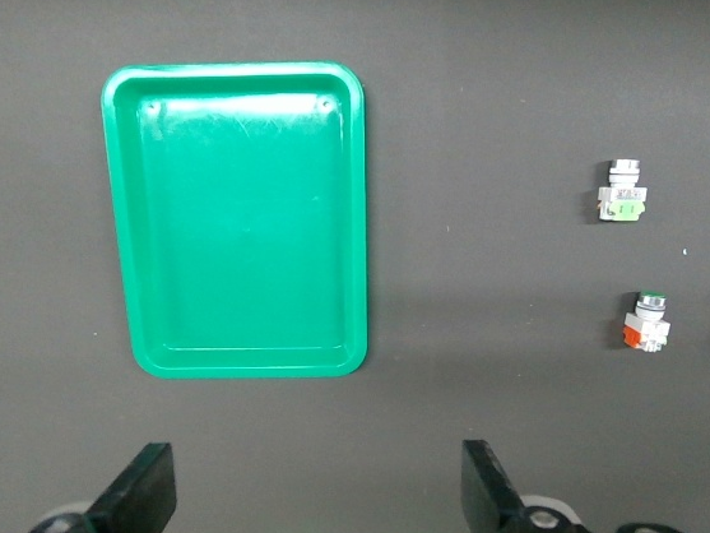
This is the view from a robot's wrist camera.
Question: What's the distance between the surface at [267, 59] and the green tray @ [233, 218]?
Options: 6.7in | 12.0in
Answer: 6.7in

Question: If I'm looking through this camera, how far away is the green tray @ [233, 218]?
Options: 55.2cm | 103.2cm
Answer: 55.2cm

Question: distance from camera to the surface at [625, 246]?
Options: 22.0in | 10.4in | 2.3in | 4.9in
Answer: 22.0in

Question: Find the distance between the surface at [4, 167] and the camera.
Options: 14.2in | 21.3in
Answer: 21.3in

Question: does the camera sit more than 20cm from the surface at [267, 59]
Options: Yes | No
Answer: Yes

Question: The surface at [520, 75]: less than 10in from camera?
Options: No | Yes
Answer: No

